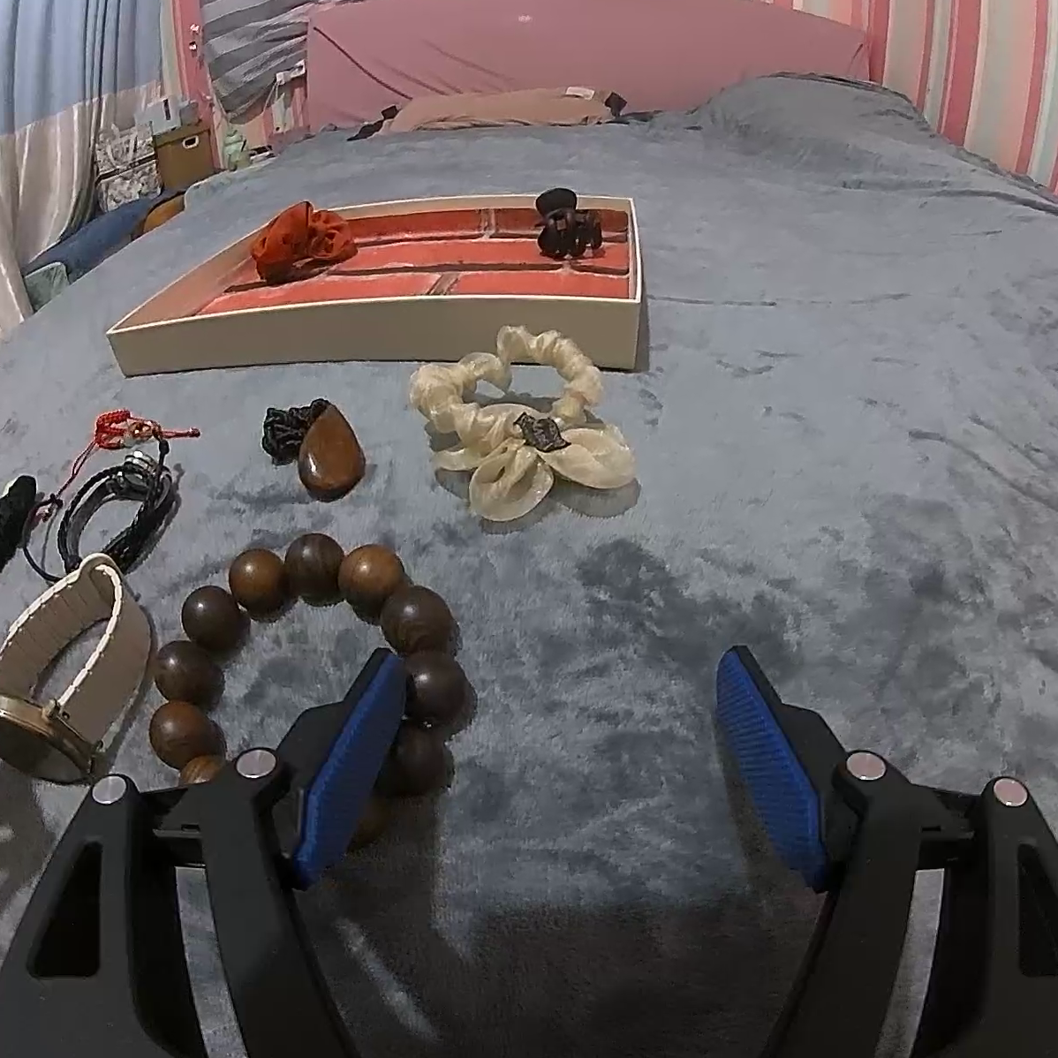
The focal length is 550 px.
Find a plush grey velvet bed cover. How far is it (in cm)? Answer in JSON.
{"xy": [945, 444], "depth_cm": 20.6}
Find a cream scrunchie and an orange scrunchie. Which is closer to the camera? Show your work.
Cream scrunchie: at (513, 472), depth ≈ 16.9 cm
Orange scrunchie: at (307, 238), depth ≈ 35.8 cm
Depths: 16.9 < 35.8
Closer to the camera: cream scrunchie
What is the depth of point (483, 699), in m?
0.14
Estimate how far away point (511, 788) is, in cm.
11.9
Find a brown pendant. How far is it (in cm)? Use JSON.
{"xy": [332, 457], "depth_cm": 18.7}
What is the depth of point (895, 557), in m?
0.16
